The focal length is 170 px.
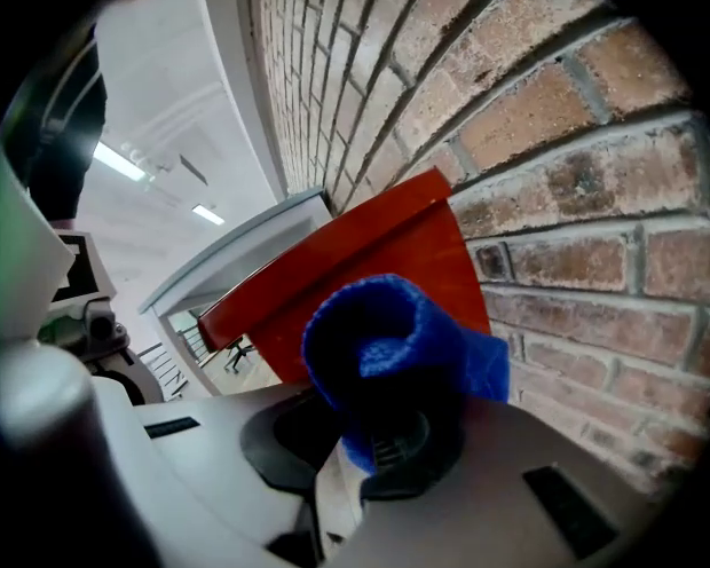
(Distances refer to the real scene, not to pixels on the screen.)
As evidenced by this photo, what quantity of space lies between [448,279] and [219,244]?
600 mm

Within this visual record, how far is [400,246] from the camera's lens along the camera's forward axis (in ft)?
0.375

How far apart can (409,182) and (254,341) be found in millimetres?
143

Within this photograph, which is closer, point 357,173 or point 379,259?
point 379,259

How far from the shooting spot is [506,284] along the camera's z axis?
15.5 centimetres

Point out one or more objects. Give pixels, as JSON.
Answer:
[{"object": "cloth", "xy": [386, 334]}]

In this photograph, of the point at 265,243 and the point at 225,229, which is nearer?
the point at 265,243

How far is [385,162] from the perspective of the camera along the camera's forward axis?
0.224 metres

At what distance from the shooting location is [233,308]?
0.087m

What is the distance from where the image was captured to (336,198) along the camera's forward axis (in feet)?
1.593

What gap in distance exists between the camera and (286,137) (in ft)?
1.923

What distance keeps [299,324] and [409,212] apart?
0.323 ft

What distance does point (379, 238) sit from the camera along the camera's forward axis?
0.106m

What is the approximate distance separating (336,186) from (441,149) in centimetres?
34.9

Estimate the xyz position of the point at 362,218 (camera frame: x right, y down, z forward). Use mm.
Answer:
(4, -39, 98)

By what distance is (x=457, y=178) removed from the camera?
0.477ft

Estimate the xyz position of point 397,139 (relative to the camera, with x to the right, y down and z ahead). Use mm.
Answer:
(55, -184, 178)

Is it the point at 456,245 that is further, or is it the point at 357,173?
the point at 357,173
